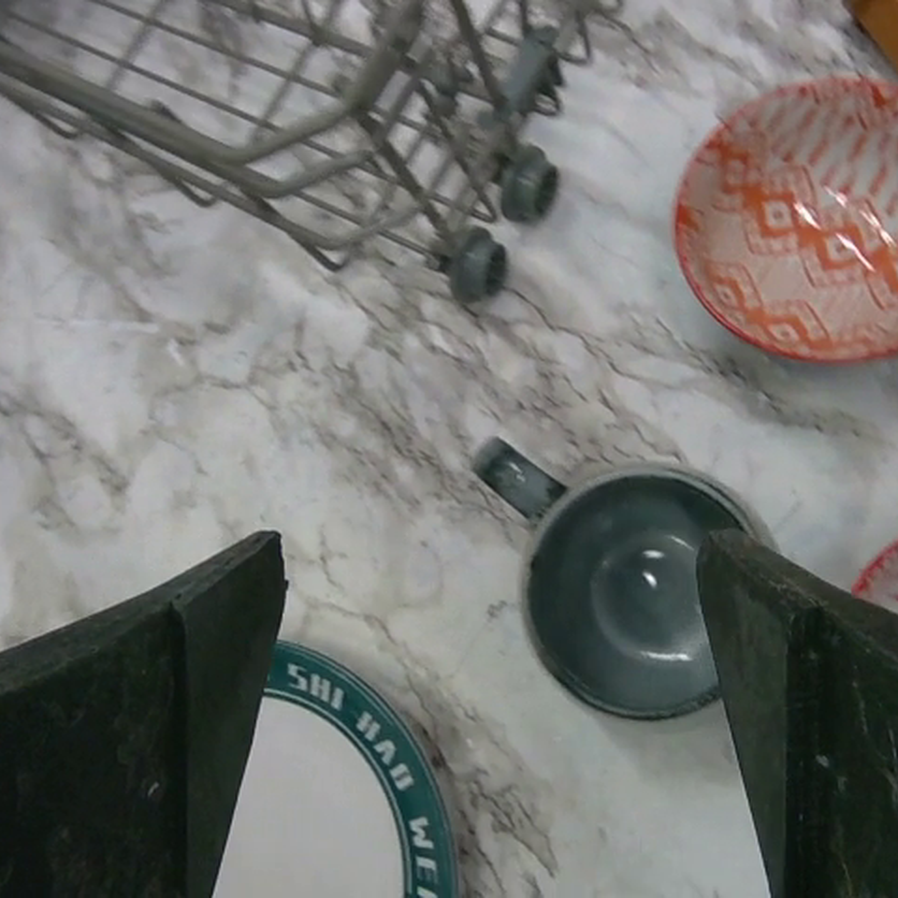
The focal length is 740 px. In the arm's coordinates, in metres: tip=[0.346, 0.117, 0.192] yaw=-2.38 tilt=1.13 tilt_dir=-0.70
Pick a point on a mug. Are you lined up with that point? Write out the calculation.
Mug: at (616, 625)
Going straight down, the gripper lands at: (585, 585)
Offset right in the picture ≈ 0.010 m
Offset up in the picture ≈ -0.017 m
Picture right, in the arm's axes = (cos(yaw), sin(yaw)) = (cos(-2.38), sin(-2.38)) = (-0.724, -0.690)
Picture up, in the arm's axes = (-sin(yaw), cos(yaw)) = (0.690, -0.724)
Move = offset right · picture right + offset up · picture up = 0.010 · (-0.724, -0.690) + (-0.017) · (0.690, -0.724) = (-0.019, 0.005) m
New position = tip + move = (0.346, 0.117) + (-0.019, 0.005) = (0.327, 0.122) m
Distance to move = √((-0.019)² + 0.005²) = 0.01965 m
Lined up (within 0.02 m)? 0.01965 < 0.02, so yes
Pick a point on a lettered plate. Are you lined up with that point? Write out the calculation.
Lettered plate: at (341, 814)
Going straight down, the gripper lands at: (585, 585)
Offset right in the picture ≈ -0.110 m
Offset up in the picture ≈ -0.095 m
Picture right, in the arm's axes = (cos(yaw), sin(yaw)) = (cos(-2.38), sin(-2.38)) = (-0.724, -0.690)
Picture up, in the arm's axes = (-sin(yaw), cos(yaw)) = (0.690, -0.724)
Move = offset right · picture right + offset up · picture up = -0.110 · (-0.724, -0.690) + (-0.095) · (0.690, -0.724) = (0.014, 0.145) m
New position = tip + move = (0.346, 0.117) + (0.014, 0.145) = (0.360, 0.262) m
Distance to move = √(0.014² + 0.145²) = 0.146 m
Lined up (within 0.02 m)? 0.146 ≥ 0.02, so no
